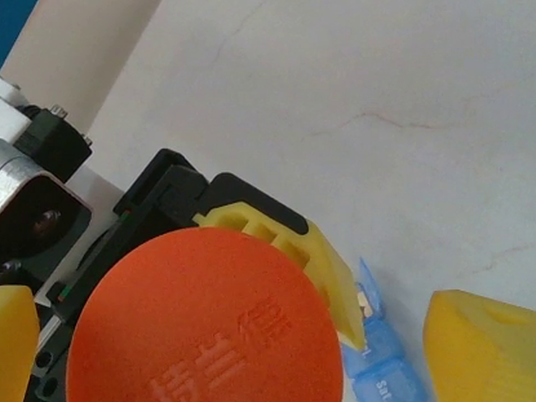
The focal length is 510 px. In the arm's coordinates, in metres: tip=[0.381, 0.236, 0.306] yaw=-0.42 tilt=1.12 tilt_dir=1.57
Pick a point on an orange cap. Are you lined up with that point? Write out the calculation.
Orange cap: pixel (204, 340)
Going straight down, the gripper lands at: (230, 312)
Offset right in the image ≈ -0.001 m
Offset up in the image ≈ -0.005 m
Image right, in the arm's axes = (cos(yaw), sin(yaw)) = (cos(-0.42), sin(-0.42)) = (0.913, -0.408)
Image up, in the arm's axes = (-sin(yaw), cos(yaw)) = (0.408, 0.913)
Move = offset right · image right + offset up · image up = -0.001 · (0.913, -0.408) + (-0.005) · (0.408, 0.913) = (-0.003, -0.004) m
Target = tip + move = (0.381, 0.236) + (-0.003, -0.004) = (0.378, 0.232) m
Length of the move = √((-0.003)² + (-0.004)²) = 0.005 m
Lined up (within 0.02 m)? 0.005 < 0.02, so yes
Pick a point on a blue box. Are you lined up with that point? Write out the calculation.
Blue box: pixel (390, 388)
Going straight down, the gripper lands at: (230, 312)
Offset right in the image ≈ -0.092 m, ignoring height (the point only appears right of the landing spot because of the viewpoint)
Offset up in the image ≈ -0.006 m
Image right, in the arm's axes = (cos(yaw), sin(yaw)) = (cos(-0.42), sin(-0.42)) = (0.913, -0.408)
Image up, in the arm's axes = (-sin(yaw), cos(yaw)) = (0.408, 0.913)
Move = offset right · image right + offset up · image up = -0.092 · (0.913, -0.408) + (-0.006) · (0.408, 0.913) = (-0.086, 0.032) m
Target = tip + move = (0.381, 0.236) + (-0.086, 0.032) = (0.295, 0.268) m
Length of the move = √((-0.086)² + 0.032²) = 0.092 m
Lined up (within 0.02 m)? 0.092 ≥ 0.02, so no
